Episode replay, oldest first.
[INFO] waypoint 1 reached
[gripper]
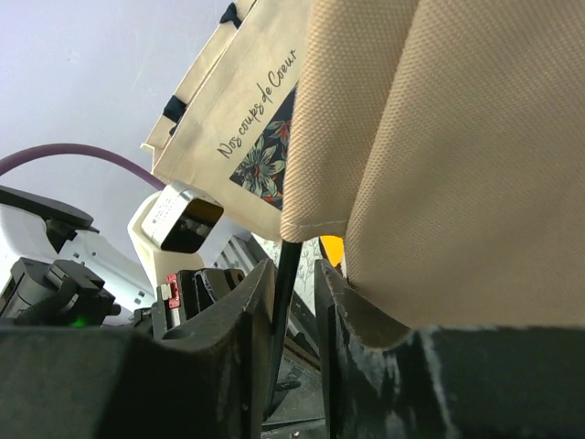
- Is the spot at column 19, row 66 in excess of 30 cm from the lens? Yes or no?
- yes
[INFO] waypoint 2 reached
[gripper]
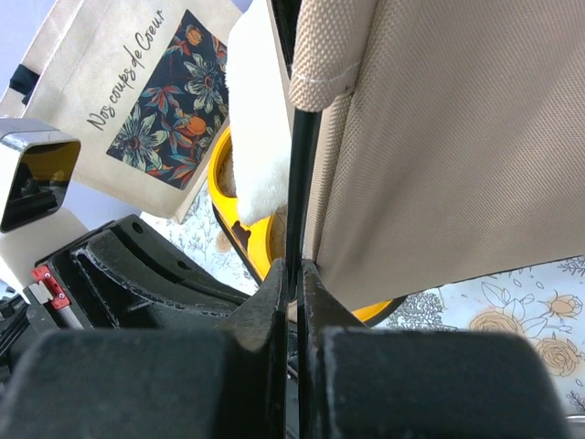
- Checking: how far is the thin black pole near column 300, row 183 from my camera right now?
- 9.6 cm
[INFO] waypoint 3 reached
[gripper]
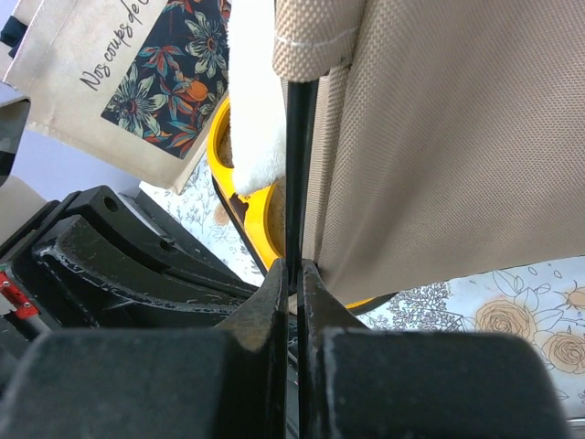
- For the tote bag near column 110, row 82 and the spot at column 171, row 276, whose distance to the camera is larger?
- the tote bag near column 110, row 82
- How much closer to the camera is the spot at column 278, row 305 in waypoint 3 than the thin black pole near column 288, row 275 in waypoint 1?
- 4.3 cm
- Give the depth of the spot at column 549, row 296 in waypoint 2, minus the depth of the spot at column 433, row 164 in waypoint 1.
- 15.8 cm
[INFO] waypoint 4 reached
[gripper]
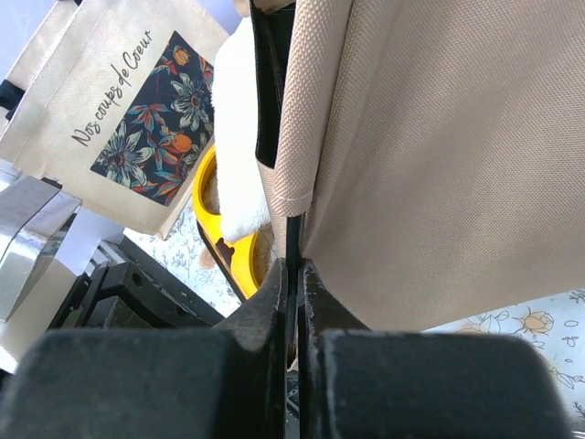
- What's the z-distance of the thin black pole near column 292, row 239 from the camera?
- 12.9 cm
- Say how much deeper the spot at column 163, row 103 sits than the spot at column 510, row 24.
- 39.7 cm
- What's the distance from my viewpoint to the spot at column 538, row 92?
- 13.4 cm
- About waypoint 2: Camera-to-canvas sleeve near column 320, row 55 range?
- 7.3 cm
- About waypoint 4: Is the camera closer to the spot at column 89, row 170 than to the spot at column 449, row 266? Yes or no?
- no
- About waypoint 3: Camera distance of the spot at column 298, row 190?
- 10.3 cm
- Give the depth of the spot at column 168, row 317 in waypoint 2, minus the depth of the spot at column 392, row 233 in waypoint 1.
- 3.9 cm
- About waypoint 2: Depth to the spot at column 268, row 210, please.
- 33.6 cm
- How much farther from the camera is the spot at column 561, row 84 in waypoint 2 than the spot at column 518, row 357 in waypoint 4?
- 7.5 cm
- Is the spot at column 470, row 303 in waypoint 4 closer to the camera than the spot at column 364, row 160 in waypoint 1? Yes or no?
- no
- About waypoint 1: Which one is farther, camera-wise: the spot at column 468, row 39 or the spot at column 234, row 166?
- the spot at column 234, row 166
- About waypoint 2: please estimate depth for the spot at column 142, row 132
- 50.6 cm
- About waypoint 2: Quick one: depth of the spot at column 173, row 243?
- 59.5 cm
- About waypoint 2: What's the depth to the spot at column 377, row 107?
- 9.8 cm
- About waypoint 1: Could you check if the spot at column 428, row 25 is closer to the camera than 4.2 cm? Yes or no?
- no
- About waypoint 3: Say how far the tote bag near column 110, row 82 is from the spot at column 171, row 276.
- 39.2 cm
